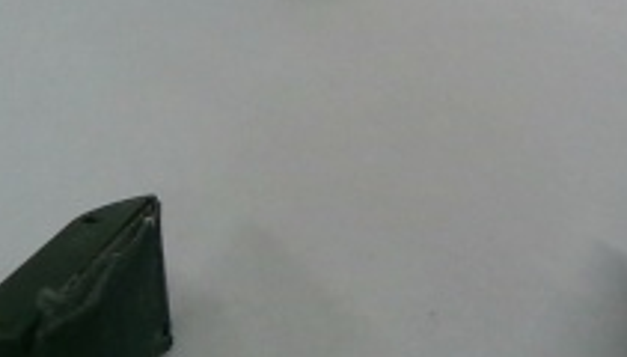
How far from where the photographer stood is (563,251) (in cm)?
10.5

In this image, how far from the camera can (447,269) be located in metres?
0.11

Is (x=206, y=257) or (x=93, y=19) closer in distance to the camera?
(x=206, y=257)

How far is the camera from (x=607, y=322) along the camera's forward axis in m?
0.10

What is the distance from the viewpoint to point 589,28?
128 millimetres

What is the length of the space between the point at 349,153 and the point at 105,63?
0.05 meters

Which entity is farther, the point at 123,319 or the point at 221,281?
the point at 221,281

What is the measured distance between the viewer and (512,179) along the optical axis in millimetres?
113

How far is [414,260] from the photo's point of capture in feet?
0.35

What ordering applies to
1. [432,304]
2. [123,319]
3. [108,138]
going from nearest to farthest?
[123,319]
[432,304]
[108,138]

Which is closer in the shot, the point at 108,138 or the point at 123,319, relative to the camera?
the point at 123,319

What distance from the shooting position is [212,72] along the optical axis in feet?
0.43

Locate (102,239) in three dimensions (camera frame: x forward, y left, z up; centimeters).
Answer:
(7.9, 2.5, -0.7)

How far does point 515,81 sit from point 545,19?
0.02 metres

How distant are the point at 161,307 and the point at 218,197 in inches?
1.18

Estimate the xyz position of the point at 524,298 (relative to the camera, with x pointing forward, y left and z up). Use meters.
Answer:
(0.102, -0.034, -0.020)

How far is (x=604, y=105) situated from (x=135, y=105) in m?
0.09

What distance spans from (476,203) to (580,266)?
2.0 cm

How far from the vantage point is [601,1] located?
0.13 m

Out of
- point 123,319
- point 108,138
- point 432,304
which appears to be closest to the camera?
point 123,319

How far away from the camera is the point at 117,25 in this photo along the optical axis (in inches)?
5.43

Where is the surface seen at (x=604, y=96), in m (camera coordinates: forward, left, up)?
(0.119, -0.056, 0.016)
